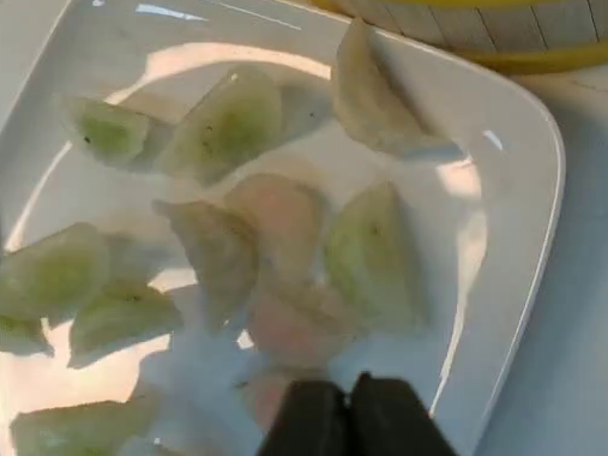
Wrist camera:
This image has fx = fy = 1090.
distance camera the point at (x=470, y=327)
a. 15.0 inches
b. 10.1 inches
a.
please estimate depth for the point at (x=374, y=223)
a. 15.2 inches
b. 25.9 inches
a.
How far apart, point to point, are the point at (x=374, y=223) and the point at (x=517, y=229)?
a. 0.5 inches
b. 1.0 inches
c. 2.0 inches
c.
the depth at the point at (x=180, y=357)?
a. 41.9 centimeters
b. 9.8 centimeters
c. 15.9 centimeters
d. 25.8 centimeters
a.
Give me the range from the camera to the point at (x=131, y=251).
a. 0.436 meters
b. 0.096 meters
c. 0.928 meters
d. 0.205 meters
a.
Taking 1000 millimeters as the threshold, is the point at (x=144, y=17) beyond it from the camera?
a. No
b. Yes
a.
